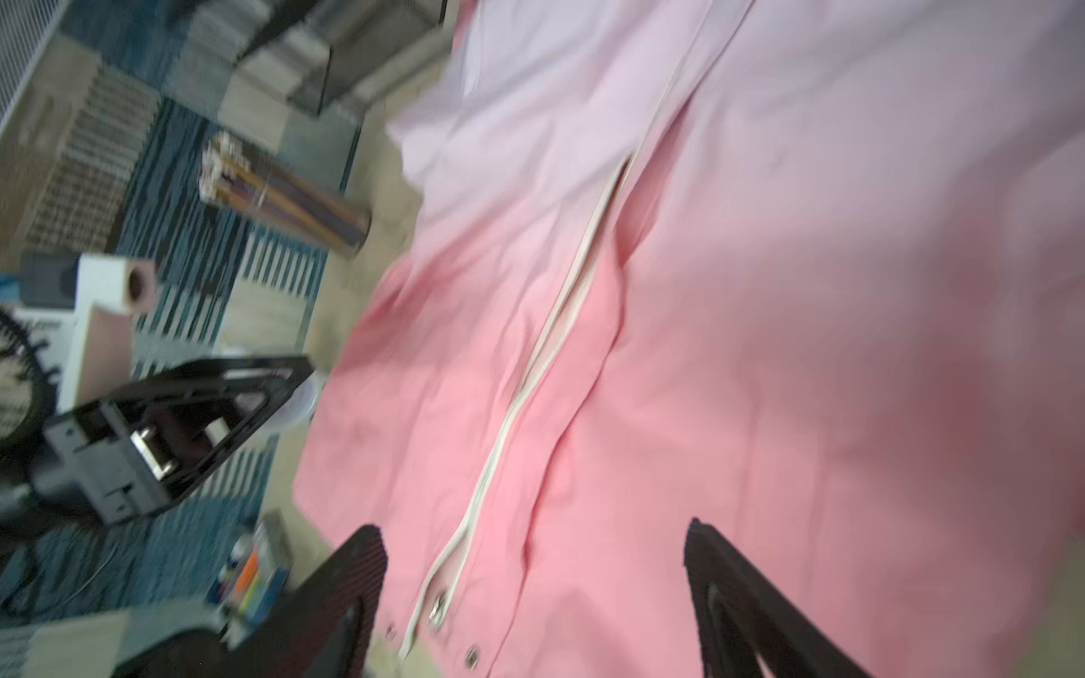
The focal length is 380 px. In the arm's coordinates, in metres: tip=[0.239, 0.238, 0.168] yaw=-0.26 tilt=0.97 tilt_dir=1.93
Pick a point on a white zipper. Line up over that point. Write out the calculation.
White zipper: at (533, 375)
Going straight down, the gripper lands at: (714, 495)
Offset right in the image ~ -0.120 m
Offset up in the image ~ 0.075 m
Image right, in the arm's axes = (cos(yaw), sin(yaw)) = (cos(-0.26), sin(-0.26)) = (0.966, -0.257)
Image up, in the arm's axes = (-sin(yaw), cos(yaw)) = (0.257, 0.966)
Move = offset right * image right + offset up * image up = -0.120 * (0.966, -0.257) + 0.075 * (0.257, 0.966) = (-0.097, 0.103) m
New position = tip + move = (0.239, 0.238) + (-0.097, 0.103) = (0.142, 0.341) m
Distance to move = sqrt((-0.097)**2 + 0.103**2) = 0.141 m
Lined up before the move (within 0.02 m)? 0.141 >= 0.02, so no
